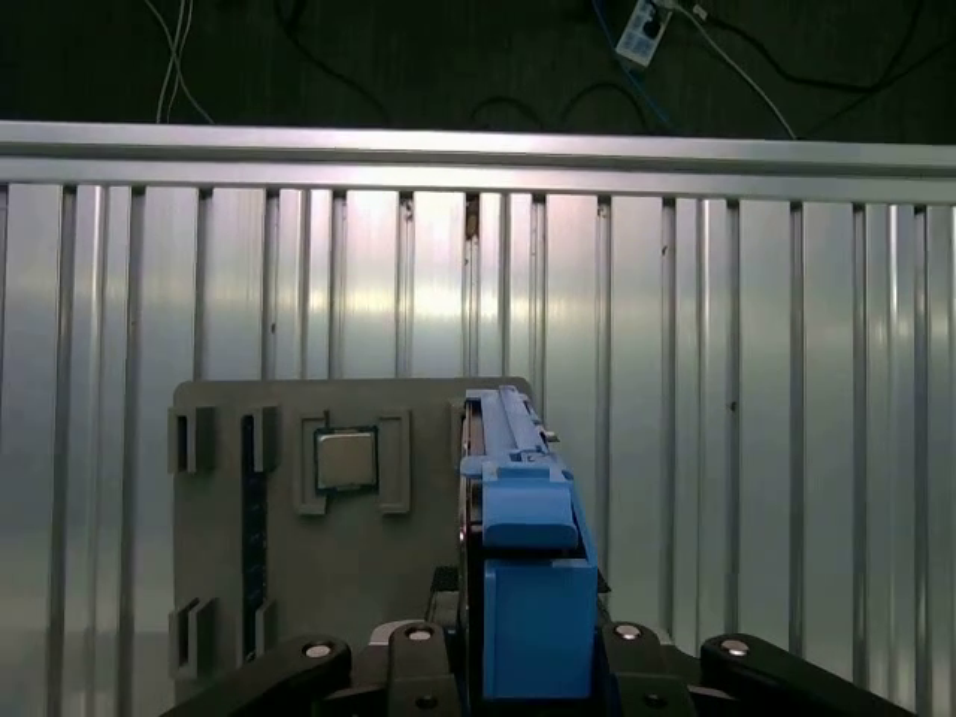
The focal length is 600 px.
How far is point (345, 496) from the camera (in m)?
0.342
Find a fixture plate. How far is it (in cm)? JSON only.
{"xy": [390, 599], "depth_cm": 34.2}
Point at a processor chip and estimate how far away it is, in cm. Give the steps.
Location: (347, 459)
Endpoints: (345, 429), (347, 489)
Apparent size = sqrt((347 - 345)^2 + (489 - 429)^2) = 60 px
Actual size ≈ 3.4 cm
Depth = focal length * actual size / apparent size = 600 * 3.4 / 60 = 34.0 cm
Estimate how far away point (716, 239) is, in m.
0.364
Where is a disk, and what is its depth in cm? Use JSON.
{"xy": [523, 568], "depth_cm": 10.9}
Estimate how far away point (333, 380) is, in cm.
34.4
